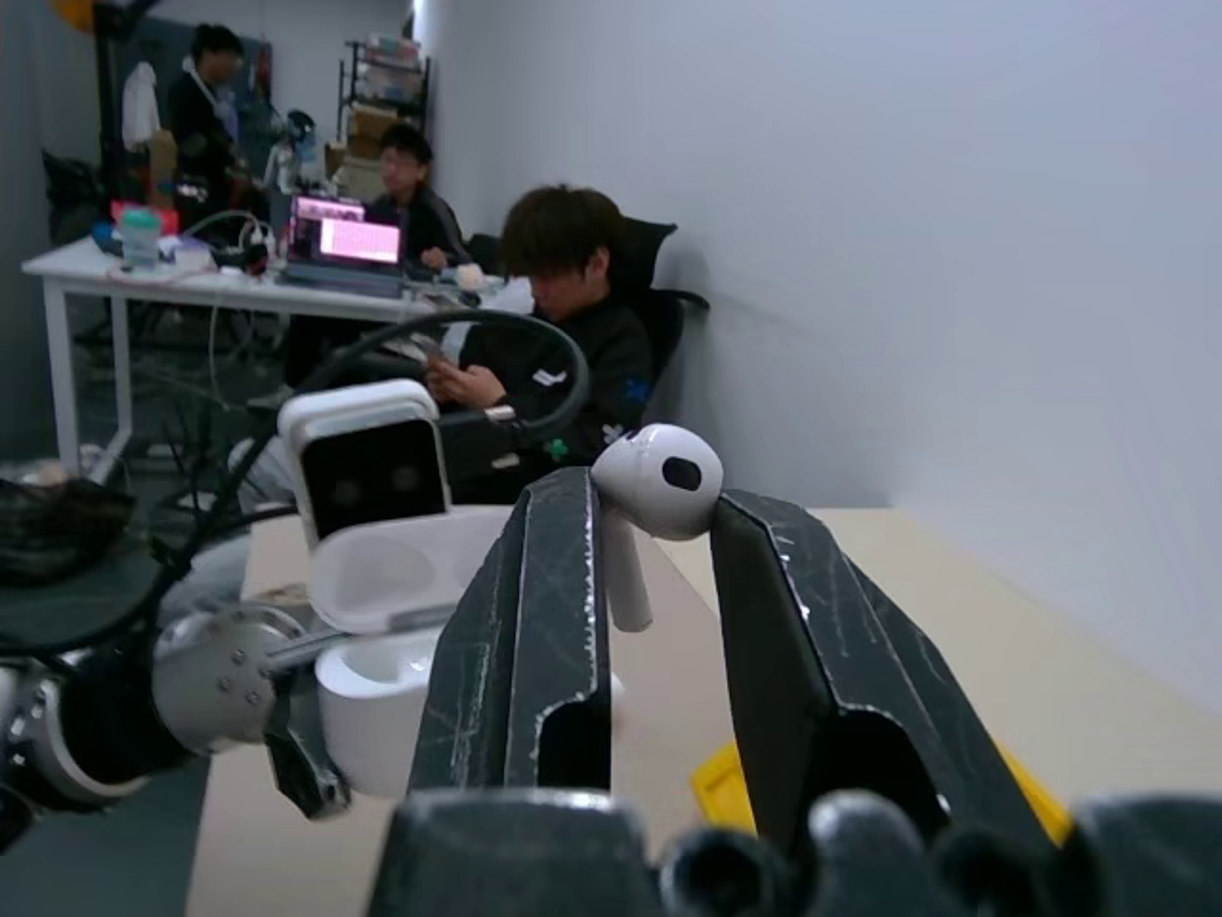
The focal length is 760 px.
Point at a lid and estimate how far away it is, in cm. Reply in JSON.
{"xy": [384, 577], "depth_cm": 20.4}
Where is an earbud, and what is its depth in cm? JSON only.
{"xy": [659, 478], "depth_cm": 9.7}
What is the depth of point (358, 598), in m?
0.202
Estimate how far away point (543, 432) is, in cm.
26.2
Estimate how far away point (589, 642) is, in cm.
6.2
